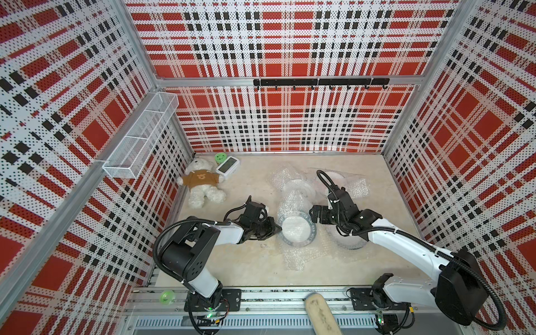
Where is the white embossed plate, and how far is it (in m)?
(297, 194), 0.932 m
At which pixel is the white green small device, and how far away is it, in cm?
(229, 165), 111.3 cm
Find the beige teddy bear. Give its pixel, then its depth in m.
(200, 177), 1.015 m
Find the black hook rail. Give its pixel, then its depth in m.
(383, 82), 0.895 m
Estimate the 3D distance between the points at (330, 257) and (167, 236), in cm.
72.9
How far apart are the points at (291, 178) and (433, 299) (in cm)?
69.2
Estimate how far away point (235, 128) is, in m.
1.154
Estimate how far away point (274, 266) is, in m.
0.833
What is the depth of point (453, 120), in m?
0.788
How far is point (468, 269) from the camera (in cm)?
39.7
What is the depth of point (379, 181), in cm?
110.3
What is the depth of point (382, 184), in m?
1.081
